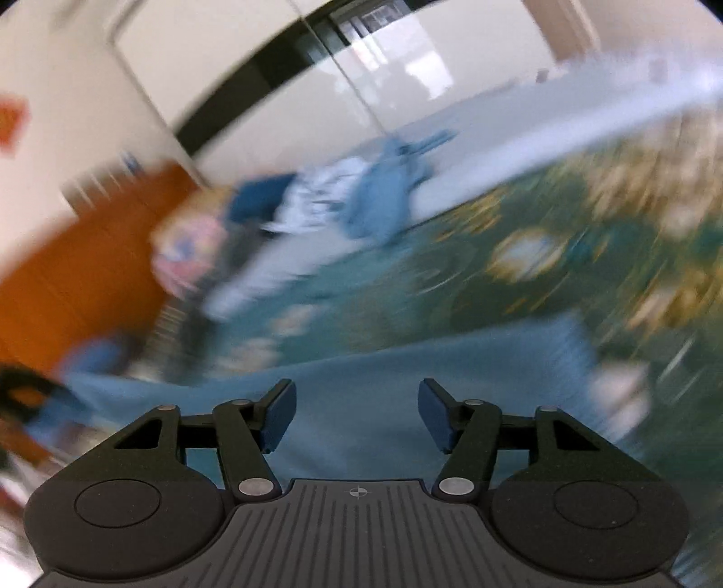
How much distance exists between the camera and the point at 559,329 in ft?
0.557

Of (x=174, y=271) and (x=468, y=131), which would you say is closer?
(x=468, y=131)

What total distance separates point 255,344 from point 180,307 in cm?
25.1

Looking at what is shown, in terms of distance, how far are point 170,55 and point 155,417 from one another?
7.560ft

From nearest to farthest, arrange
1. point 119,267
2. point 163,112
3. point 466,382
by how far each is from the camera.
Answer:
point 466,382, point 119,267, point 163,112

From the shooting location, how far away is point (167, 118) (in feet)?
5.398

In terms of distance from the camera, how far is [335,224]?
543 millimetres

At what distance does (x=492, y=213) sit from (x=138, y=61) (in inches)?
94.43

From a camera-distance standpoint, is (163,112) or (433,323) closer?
(433,323)

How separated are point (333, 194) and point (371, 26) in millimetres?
1339

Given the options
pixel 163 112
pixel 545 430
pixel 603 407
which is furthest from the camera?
pixel 163 112

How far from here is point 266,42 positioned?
132.6 cm

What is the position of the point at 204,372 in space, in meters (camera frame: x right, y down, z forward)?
(-0.260, 0.107, 0.524)

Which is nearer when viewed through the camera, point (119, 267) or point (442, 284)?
point (442, 284)

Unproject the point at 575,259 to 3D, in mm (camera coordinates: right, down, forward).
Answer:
(174, -40, 229)

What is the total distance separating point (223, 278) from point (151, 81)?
193.2 centimetres

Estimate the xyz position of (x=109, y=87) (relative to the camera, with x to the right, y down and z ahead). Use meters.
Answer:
(-1.523, -1.360, 1.301)

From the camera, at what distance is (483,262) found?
0.310 meters

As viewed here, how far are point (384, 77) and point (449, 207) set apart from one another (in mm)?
1394

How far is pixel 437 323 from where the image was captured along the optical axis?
10.95 inches

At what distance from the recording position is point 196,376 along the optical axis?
1.715 feet

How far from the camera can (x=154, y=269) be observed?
1.223 meters

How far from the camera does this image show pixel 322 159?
170.9cm
